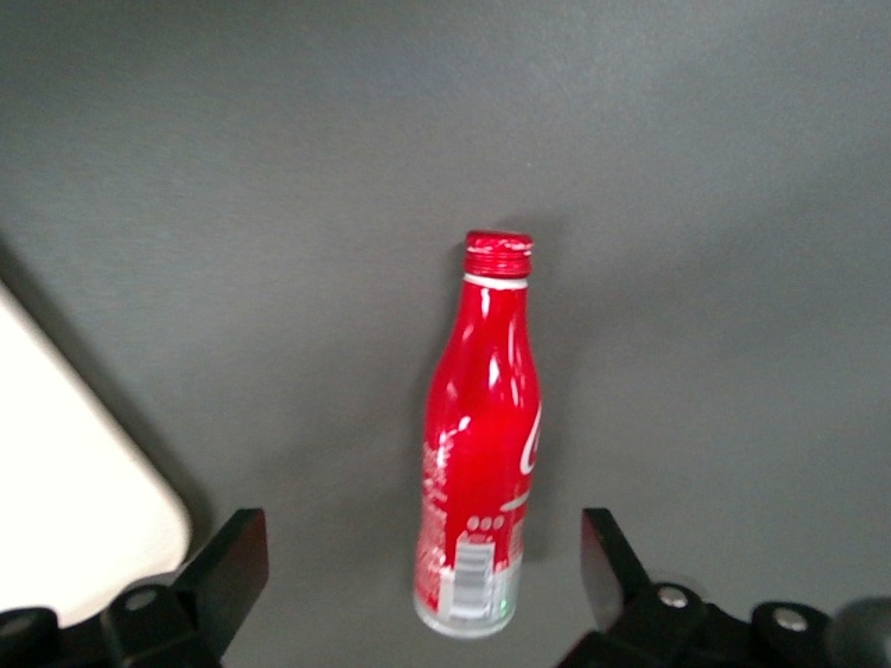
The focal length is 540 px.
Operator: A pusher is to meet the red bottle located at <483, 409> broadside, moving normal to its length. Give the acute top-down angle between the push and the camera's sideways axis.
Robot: Approx. 7°.
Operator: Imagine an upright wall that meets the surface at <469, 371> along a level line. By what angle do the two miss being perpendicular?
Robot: Approx. 29°.
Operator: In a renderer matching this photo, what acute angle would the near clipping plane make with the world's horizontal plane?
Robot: Approx. 15°.
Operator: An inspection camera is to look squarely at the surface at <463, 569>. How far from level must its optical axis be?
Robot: Approx. 83°.
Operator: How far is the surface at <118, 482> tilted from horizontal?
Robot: Approx. 2°.
